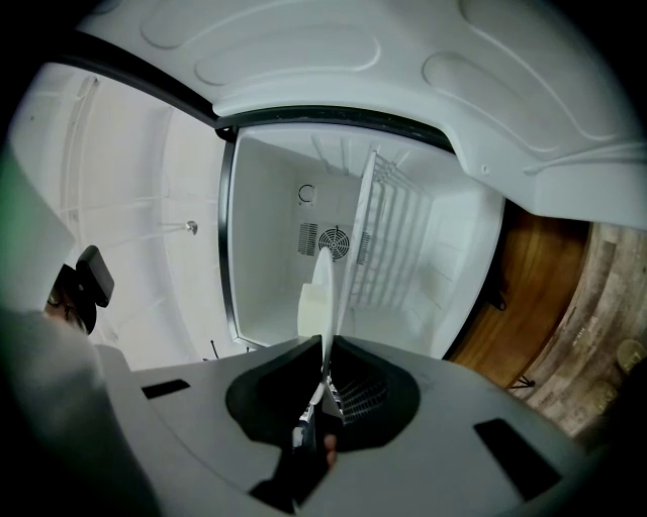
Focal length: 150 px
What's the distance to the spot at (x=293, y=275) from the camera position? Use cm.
43.4

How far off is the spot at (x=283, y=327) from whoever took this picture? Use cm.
30.9

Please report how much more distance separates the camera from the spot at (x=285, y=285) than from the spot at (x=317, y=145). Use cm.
24.4

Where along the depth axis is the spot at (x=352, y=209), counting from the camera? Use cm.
36.0

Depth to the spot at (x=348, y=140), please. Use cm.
16.8

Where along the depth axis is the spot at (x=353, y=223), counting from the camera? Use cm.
36.8

